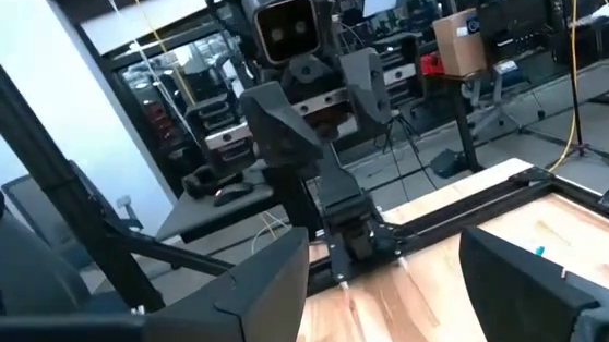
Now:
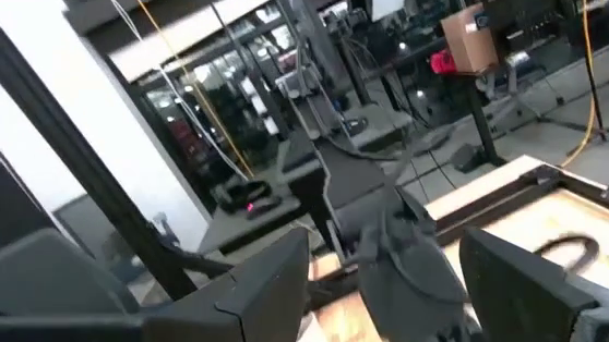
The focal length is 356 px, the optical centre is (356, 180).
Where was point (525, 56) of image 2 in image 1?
[513, 65]
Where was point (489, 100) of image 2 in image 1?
[473, 108]
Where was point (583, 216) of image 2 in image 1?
[576, 222]
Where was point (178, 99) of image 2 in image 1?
[156, 82]
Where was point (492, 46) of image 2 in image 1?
[482, 51]
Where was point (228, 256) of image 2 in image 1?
[191, 243]
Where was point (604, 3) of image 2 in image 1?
[591, 21]
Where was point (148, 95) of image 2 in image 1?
[124, 74]
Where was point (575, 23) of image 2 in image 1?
[561, 39]
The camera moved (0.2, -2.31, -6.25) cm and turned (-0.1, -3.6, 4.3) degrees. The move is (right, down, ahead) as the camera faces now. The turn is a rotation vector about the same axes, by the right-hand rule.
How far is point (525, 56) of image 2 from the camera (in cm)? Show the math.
Match in image 1: (513, 65)
Lens distortion: small
Corrected for the turn = (513, 65) rotated by (0.1, 3.6, -4.3) degrees = (531, 48)
Shift in y = 48 - 56 = -8 px, too small to triangulate
Depth: about 218.9 cm
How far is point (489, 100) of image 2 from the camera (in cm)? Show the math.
Match in image 1: (473, 108)
Lens distortion: small
Corrected for the turn = (473, 108) rotated by (0.1, 3.6, -4.3) degrees = (492, 96)
Shift in y = 96 - 100 = -4 px, too small to triangulate
Depth: about 321.1 cm
